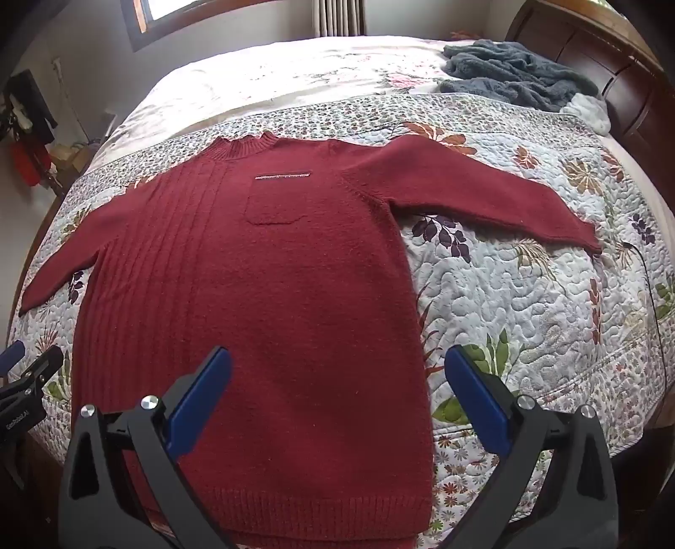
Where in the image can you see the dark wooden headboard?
(612, 72)

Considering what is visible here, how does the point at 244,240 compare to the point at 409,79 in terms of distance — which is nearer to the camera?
the point at 244,240

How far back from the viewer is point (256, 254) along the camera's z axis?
29.0cm

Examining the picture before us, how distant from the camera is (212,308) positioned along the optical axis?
0.260 metres

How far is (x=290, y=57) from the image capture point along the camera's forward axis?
75.6 cm

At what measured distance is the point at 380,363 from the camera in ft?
0.776

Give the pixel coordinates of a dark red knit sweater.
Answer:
[262, 287]

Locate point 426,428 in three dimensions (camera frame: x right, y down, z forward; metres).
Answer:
(0.083, 0.142, 0.206)

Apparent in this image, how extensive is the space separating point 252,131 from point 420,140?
0.342 m

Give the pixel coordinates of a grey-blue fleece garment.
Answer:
(515, 76)

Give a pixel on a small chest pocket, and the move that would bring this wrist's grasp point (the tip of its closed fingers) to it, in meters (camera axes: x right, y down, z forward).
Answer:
(276,207), offset (-0.081, -0.128, 0.197)

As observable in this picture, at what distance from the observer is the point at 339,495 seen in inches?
6.92

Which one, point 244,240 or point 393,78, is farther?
point 393,78

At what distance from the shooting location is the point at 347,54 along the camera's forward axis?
0.710m

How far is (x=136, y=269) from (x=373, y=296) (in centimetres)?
32.1

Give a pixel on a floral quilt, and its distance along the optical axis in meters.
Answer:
[527,296], 0.251 meters

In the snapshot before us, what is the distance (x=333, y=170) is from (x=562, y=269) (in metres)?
0.357

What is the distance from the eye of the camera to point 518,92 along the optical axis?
463mm

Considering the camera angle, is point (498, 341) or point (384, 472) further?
point (498, 341)

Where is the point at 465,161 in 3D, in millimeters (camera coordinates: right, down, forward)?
(197, -179, 338)

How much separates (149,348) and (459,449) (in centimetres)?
34.7

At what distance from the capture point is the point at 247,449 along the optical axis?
0.641 ft
